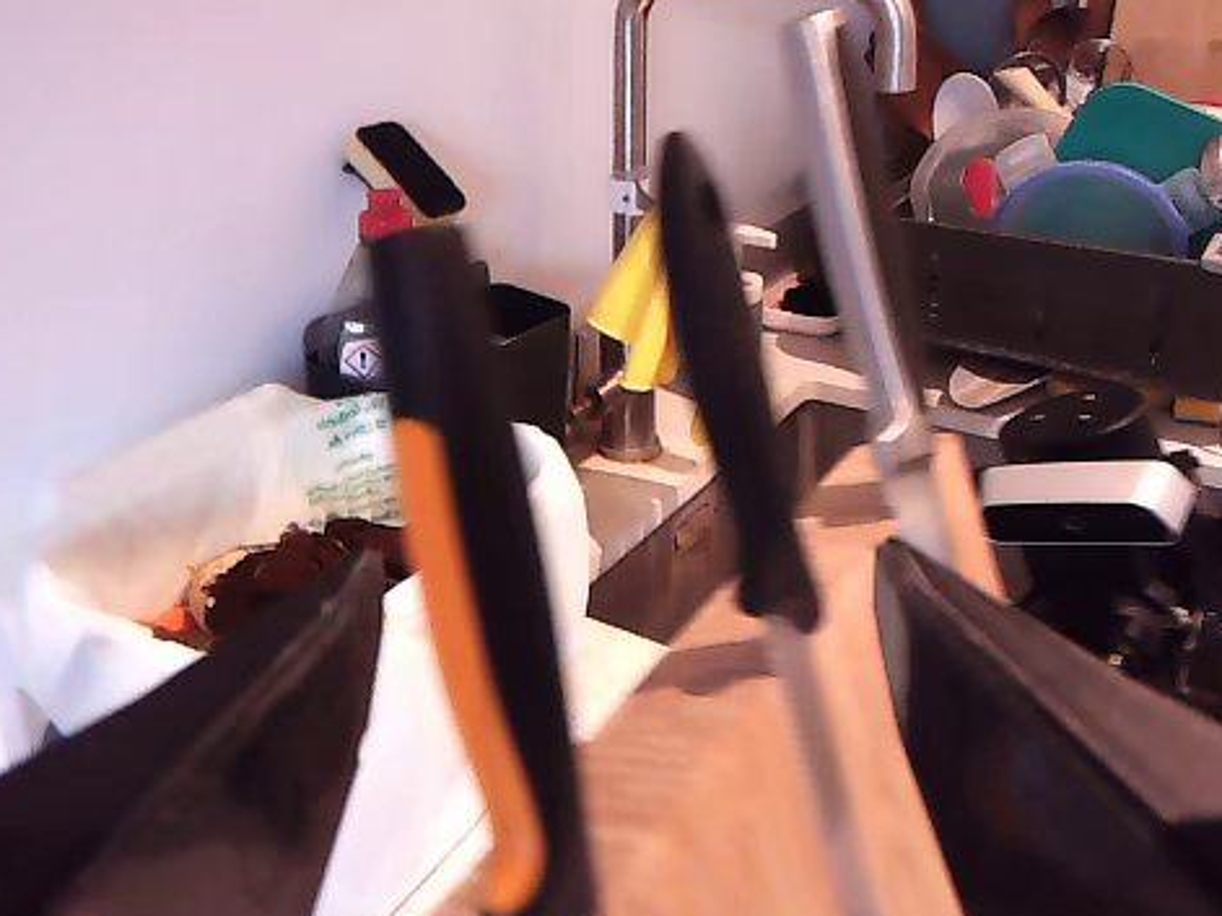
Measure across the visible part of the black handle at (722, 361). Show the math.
Physical size ≈ 11.0 cm
Opposite edges: (669, 139), (784, 616)
Size in the image = sqrt((784 - 669)^2 + (616 - 139)^2) = 491 px
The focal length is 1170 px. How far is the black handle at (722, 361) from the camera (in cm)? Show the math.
Distance from the camera = focal length * physical size / size in the image = 1170 * 11.0 / 491 = 26.2 cm
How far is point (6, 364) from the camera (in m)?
0.541
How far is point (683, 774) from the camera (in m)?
0.236
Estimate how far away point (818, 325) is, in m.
1.173
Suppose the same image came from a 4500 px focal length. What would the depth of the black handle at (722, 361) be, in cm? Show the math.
Distance from the camera = focal length * physical size / size in the image = 4500 * 11.0 / 491 = 100.8 cm
